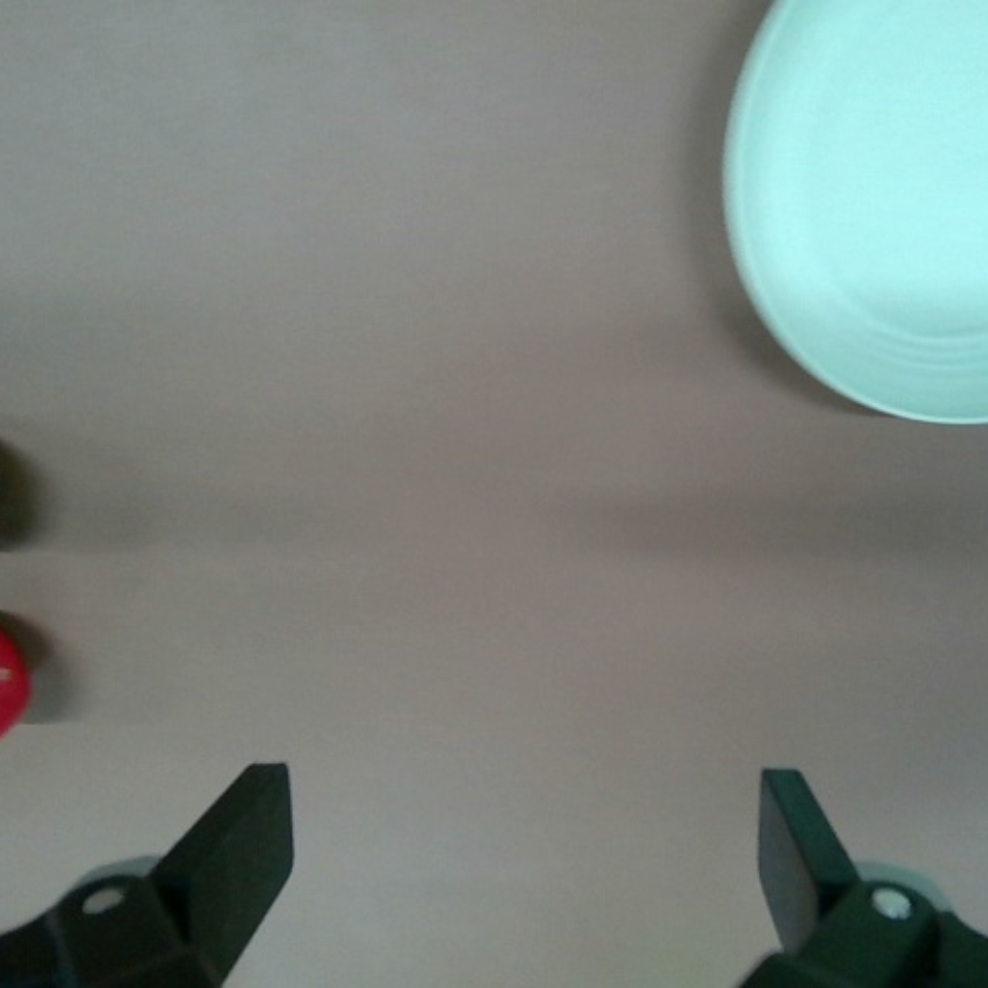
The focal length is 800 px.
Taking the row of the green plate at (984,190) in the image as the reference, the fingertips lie below it.
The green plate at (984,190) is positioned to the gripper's right.
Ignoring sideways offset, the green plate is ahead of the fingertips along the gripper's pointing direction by 20.5 centimetres.
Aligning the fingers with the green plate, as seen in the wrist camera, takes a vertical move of 17.3 centimetres up.
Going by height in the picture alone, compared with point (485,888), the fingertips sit higher.
